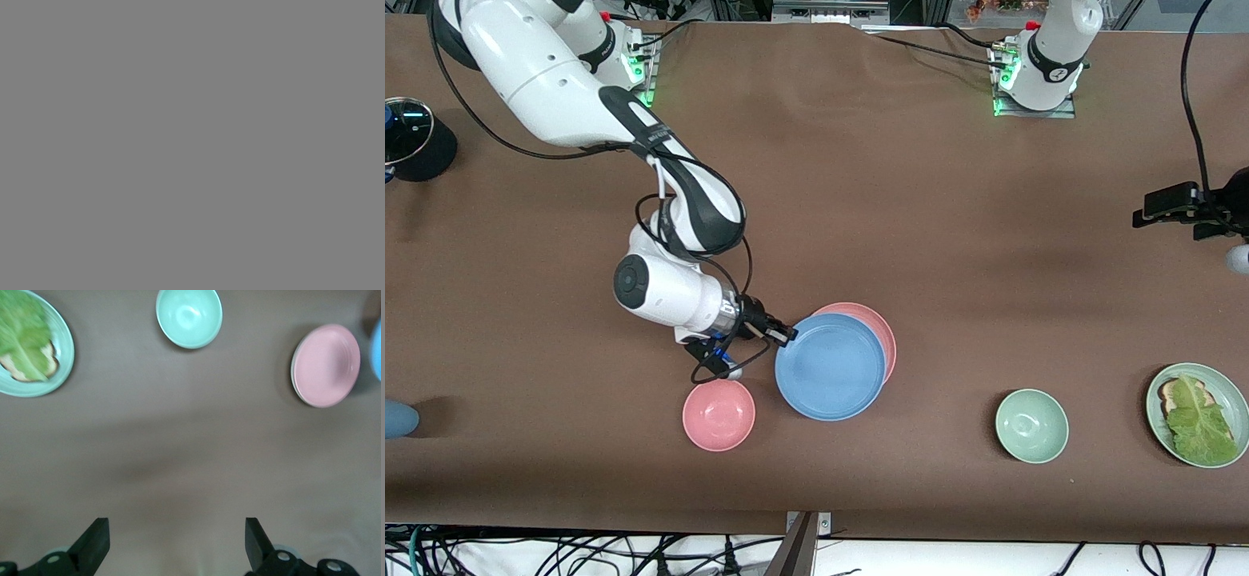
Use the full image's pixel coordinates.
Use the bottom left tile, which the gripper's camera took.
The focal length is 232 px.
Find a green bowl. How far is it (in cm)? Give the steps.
Position in the image: (188, 317)
Edge pixels: (158, 319), (222, 319)
Size in pixels = 222 − 158 = 64 px
Physical size ≈ 13.1 cm
Depth = focal length × physical size ÷ size in pixels = 232 × 13.1 ÷ 64 = 47.5 cm
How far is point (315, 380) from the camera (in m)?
0.61
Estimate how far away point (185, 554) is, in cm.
66.1
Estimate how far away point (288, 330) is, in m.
0.57
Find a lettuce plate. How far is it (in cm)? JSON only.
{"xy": [36, 346], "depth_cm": 44.6}
